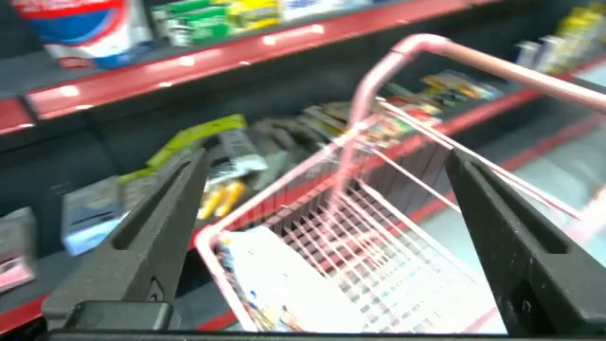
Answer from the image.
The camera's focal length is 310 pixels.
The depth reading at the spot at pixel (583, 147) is 148.1 centimetres.
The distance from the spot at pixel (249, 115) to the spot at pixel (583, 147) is 160.4 centimetres.
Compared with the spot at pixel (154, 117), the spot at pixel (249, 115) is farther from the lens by 13.2 centimetres.
